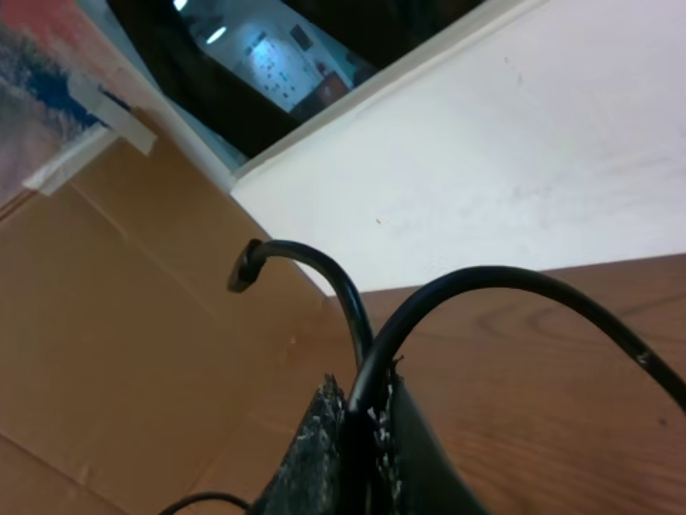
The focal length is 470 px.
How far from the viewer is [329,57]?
28.75 inches

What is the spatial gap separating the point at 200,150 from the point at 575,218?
30.09 inches

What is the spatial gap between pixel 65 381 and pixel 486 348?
2.345 feet

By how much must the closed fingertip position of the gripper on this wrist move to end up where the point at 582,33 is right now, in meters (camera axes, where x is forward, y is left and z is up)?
(0.360, -0.238, 0.259)

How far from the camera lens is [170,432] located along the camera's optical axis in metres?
0.908

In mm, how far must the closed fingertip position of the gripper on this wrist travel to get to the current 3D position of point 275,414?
878

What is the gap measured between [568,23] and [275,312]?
2.670 feet

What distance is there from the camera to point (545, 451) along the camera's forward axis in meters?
0.494

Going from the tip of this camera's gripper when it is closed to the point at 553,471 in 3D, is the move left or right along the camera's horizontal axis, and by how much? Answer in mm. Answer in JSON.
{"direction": "right", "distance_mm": 216}

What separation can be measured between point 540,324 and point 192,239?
2.286 feet

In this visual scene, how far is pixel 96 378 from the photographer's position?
2.771ft

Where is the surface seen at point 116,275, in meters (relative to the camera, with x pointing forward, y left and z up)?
(0.885, 0.430, -0.034)

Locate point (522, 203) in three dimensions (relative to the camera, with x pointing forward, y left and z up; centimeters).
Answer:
(63.9, -25.0, 7.5)

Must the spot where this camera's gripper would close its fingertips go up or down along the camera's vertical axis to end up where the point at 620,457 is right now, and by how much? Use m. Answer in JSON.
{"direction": "down", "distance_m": 0.158}

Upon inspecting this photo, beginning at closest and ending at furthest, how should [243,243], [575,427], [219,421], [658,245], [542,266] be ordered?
[575,427]
[658,245]
[542,266]
[219,421]
[243,243]

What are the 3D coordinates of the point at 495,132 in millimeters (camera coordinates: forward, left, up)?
(586, -194, 160)

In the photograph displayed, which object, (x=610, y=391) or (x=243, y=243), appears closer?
(x=610, y=391)

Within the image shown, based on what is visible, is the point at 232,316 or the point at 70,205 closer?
the point at 70,205

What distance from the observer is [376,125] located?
2.251 feet

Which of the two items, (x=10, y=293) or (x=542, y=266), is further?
(x=10, y=293)

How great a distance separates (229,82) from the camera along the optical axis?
89.8 centimetres

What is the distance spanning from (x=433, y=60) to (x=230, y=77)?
1.533 ft

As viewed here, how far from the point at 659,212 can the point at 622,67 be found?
0.609 ft

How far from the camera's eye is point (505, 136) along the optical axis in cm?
58.3

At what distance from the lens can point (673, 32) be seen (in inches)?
16.27

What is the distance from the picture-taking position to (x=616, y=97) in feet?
1.568

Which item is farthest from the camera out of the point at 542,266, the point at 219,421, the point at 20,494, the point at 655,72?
the point at 219,421
